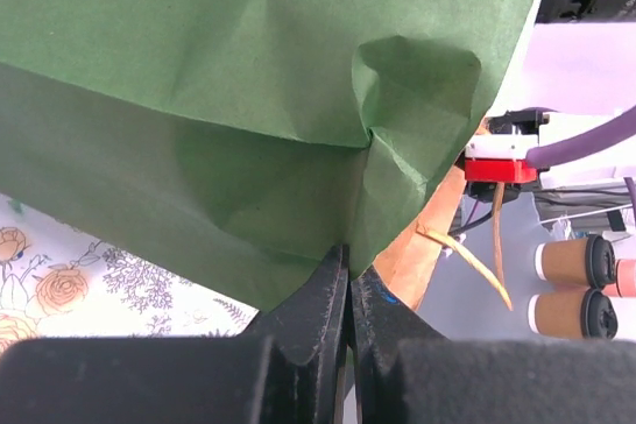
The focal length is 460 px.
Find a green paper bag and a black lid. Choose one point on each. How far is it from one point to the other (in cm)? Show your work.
Green paper bag: pixel (231, 97), depth ~ 11.9 cm
Black lid: pixel (599, 252), depth ~ 70.9 cm
Offset in the image plane ~ 42.9 cm
Depth offset = 70.9 - 11.9 = 59.0 cm
Distance = sqrt(offset in the image plane**2 + depth offset**2) = sqrt(42.9**2 + 59.0**2) = 72.9 cm
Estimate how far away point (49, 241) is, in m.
0.27
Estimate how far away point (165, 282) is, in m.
0.32
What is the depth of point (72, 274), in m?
0.28
